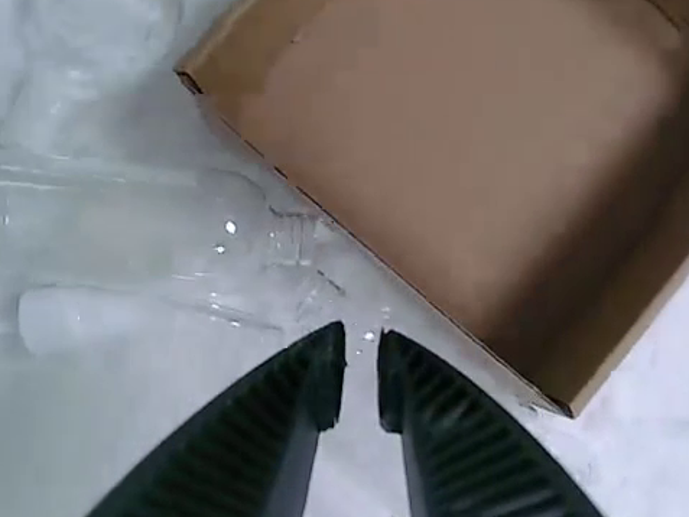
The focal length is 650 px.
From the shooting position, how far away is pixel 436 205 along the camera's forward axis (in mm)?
261

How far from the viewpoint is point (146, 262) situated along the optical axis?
252mm

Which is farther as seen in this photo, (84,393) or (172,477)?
(84,393)

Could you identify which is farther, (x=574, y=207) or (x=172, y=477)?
(x=574, y=207)

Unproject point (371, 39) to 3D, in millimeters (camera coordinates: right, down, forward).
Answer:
(12, -90, 272)

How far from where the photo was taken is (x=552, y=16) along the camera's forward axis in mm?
275

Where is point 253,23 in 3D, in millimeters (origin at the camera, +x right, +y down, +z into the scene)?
(-31, -82, 234)

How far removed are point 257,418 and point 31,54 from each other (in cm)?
22.0

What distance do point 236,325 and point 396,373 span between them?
5.25 inches

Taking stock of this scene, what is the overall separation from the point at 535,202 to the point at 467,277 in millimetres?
42

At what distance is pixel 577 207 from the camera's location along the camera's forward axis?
0.860ft

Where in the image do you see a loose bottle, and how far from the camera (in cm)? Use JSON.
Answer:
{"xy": [93, 214], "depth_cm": 25.6}

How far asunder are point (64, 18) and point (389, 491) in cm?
22.4

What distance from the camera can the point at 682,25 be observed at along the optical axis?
0.276 metres

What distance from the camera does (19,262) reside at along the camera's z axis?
0.253m

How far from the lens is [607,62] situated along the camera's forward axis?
272mm

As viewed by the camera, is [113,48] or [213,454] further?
[113,48]

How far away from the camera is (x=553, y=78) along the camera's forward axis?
271mm
